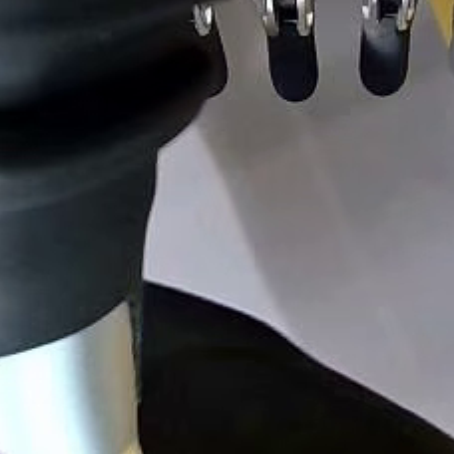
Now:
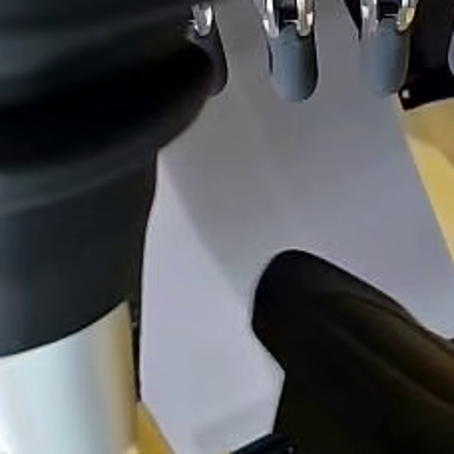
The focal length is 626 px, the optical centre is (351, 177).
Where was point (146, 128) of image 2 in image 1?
on the gripper
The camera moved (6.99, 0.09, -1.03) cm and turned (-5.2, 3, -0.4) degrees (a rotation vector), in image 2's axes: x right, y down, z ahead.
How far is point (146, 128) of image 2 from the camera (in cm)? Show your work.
Same point in image 1: it moves with the camera, so can't triangulate
Depth ≈ 5.7 cm
